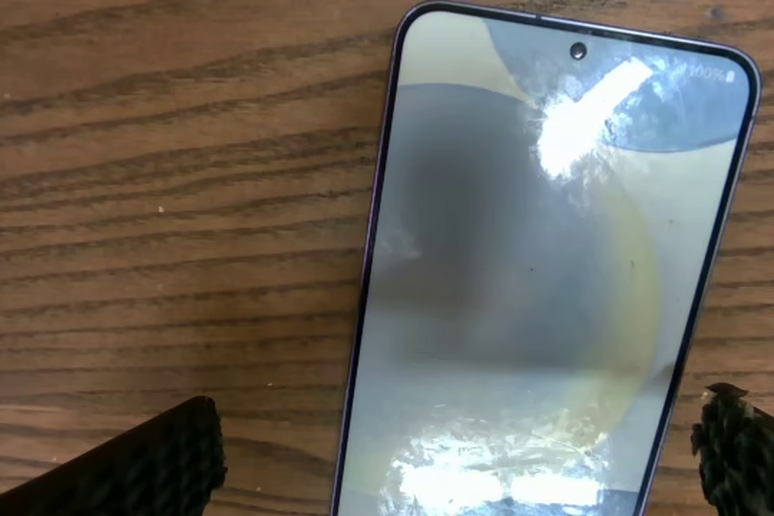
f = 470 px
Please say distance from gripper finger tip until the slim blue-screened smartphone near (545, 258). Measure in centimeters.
4.1 centimeters

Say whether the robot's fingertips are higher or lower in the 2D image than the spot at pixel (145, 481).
higher

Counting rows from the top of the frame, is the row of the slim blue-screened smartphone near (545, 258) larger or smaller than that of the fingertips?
smaller

